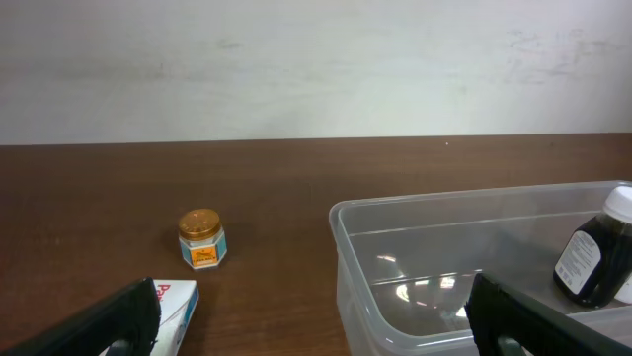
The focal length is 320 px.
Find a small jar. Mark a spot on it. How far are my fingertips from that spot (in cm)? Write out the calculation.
Where the fingertips would meet: pixel (314, 292), depth ≈ 9.5 cm
Small jar: pixel (202, 238), depth ≈ 30.5 cm
Forward = object depth - fingertip depth = 30.5 - 9.5 = 21.0 cm
Right of the fingertips ≈ -10.9 cm
Down from the fingertips ≈ 2.4 cm
Distance = √(forward² + right² + down²) = √(21.0² + (-10.9)² + 2.4²) = 23.8 cm
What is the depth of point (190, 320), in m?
0.274
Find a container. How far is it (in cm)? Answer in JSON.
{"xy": [418, 241], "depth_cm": 29.6}
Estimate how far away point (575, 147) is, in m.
0.653
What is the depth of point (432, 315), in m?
0.286
